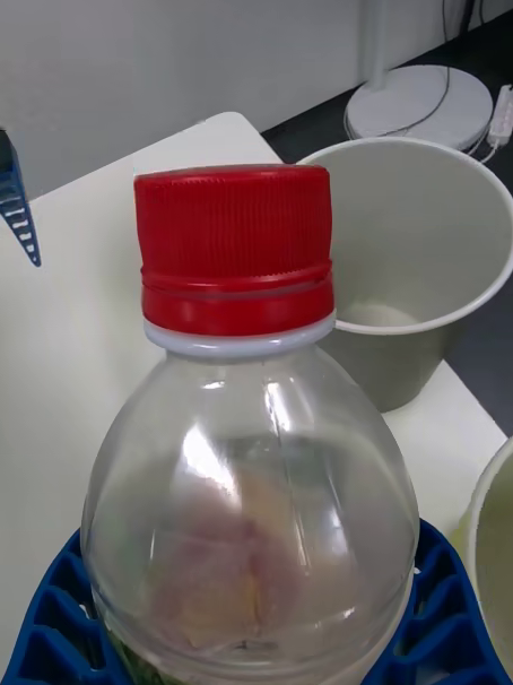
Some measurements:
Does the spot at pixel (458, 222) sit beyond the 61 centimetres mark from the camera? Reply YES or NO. NO.
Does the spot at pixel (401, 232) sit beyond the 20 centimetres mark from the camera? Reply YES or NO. YES.
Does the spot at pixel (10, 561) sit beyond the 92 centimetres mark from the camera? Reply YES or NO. NO.
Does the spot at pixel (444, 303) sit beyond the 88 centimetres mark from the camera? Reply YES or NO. NO.
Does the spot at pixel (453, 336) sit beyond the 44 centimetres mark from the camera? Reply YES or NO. NO.
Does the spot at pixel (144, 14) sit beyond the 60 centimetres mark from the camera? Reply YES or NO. YES.
